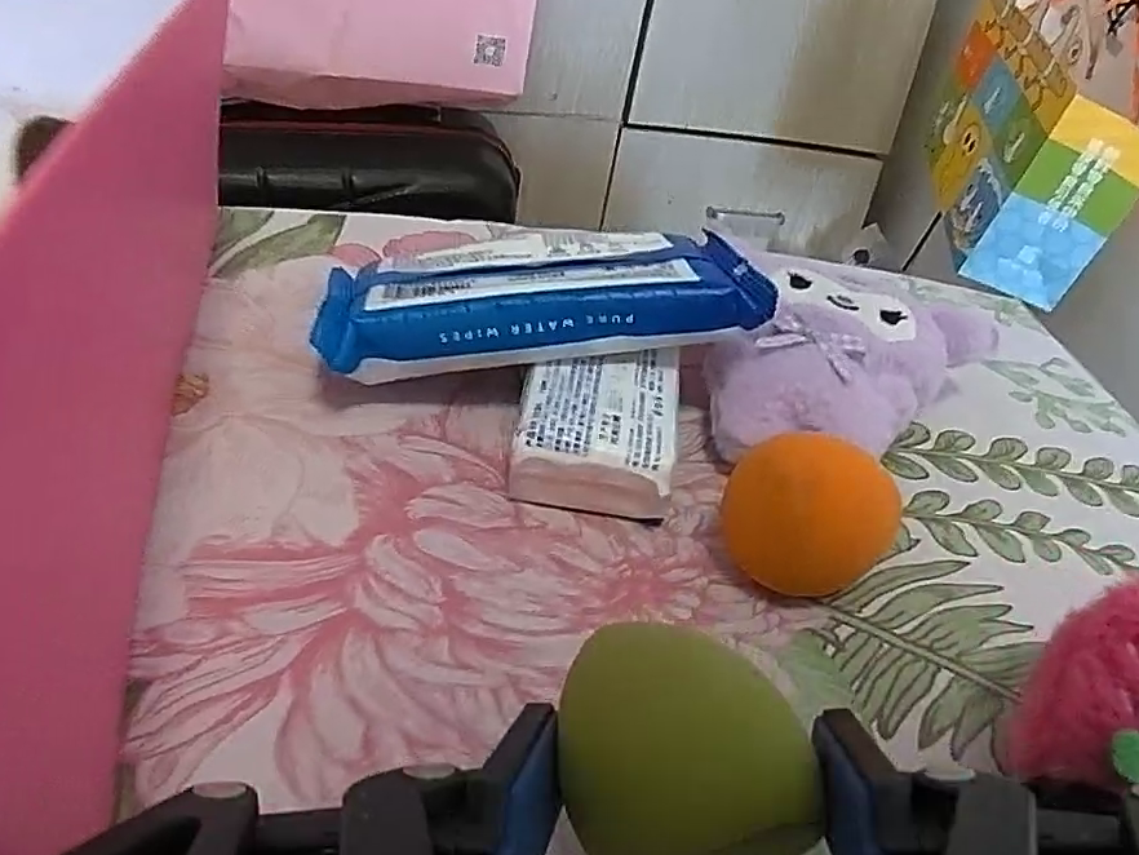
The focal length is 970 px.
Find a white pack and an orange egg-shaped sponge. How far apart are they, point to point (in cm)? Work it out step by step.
White pack: pixel (599, 424), depth ~ 23.9 cm
Orange egg-shaped sponge: pixel (809, 513), depth ~ 22.3 cm
Difference across the image ~ 5.5 cm
Depth difference = 23.9 - 22.3 = 1.6 cm
Straight-line distance = sqrt(difference across the image**2 + depth difference**2) = sqrt(5.5**2 + 1.6**2) = 5.7 cm
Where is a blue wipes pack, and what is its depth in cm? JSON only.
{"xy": [540, 315], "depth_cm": 24.6}
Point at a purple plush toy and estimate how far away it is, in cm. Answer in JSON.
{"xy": [838, 345], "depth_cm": 28.2}
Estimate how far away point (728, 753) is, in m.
0.130
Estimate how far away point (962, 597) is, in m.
0.255
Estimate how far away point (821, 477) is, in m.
0.226
